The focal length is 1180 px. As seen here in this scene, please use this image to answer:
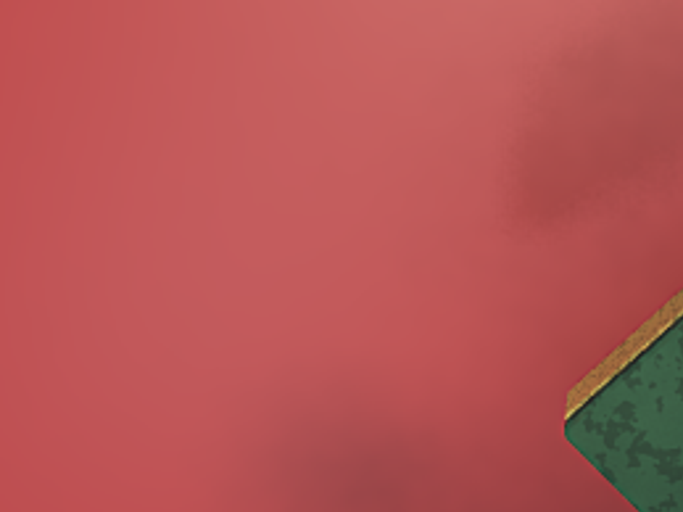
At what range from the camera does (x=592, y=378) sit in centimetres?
27.6

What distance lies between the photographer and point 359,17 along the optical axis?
0.906ft

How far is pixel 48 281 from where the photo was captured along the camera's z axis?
30.8 centimetres

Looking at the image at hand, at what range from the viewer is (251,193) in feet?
0.96

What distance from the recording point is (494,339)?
0.29m

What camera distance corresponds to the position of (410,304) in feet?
0.95

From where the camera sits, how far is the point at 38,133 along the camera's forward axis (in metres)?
0.30

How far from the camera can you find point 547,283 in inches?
11.07
